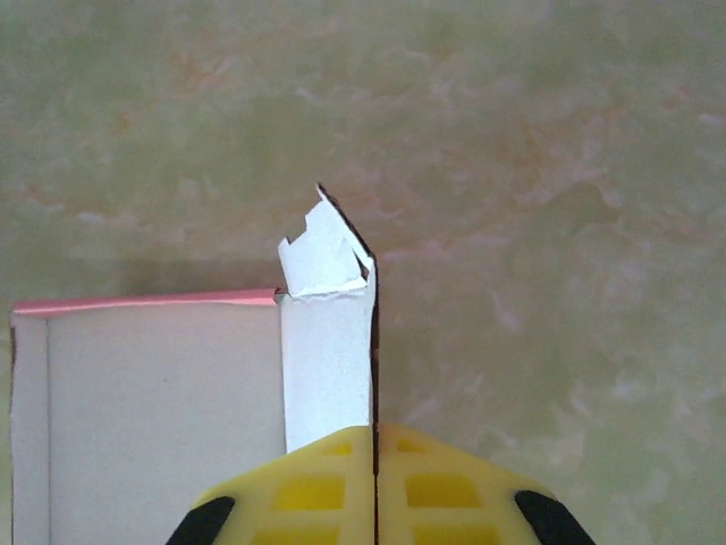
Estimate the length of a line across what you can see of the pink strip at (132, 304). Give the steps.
True span ≈ 14.3 cm
Endpoints: (14, 310), (273, 297)
Apparent span = √((273 - 14)² + (310 - 297)²) = 259 px
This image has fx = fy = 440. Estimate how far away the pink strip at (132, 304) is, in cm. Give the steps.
Distance from the camera = focal length · true span / apparent span = 440 · 14.3 / 259 = 24.3 cm
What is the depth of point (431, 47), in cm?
26.2
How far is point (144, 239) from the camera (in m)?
0.254
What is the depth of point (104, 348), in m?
0.248
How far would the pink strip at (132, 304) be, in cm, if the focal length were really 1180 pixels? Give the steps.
Distance from the camera = focal length · true span / apparent span = 1180 · 14.3 / 259 = 65.2 cm
